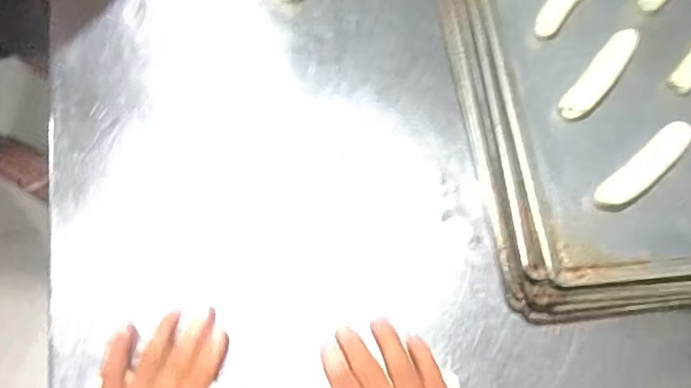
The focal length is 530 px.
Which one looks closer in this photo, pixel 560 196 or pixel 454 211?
pixel 560 196

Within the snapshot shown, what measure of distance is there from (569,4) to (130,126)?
1.354ft

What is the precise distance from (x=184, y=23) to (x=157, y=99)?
8.3 cm

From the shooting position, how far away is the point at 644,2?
492mm

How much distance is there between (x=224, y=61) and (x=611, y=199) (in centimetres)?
36.2

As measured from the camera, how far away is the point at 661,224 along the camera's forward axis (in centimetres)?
43.3

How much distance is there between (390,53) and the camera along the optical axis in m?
0.530

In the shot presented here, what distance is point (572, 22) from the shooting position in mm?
491

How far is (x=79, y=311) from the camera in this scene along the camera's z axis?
43.6cm

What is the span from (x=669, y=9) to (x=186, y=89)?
17.46 inches

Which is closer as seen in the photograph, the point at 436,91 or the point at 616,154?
the point at 616,154

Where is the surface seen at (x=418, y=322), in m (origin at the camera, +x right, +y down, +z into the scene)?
(0.063, 0.112, 0.472)

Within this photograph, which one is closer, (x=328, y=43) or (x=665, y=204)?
(x=665, y=204)

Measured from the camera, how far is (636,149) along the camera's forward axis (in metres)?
0.452

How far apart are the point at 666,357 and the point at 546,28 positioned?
0.298m

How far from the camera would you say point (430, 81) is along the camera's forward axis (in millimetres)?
520

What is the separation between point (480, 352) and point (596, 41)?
287mm

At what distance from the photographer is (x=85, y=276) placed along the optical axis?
44.3 centimetres

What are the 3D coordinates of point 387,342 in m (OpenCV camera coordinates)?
(0.033, 0.121, 0.438)

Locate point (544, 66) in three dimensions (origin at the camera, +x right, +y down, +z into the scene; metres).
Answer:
(0.171, -0.111, 0.475)

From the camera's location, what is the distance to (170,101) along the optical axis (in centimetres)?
49.4
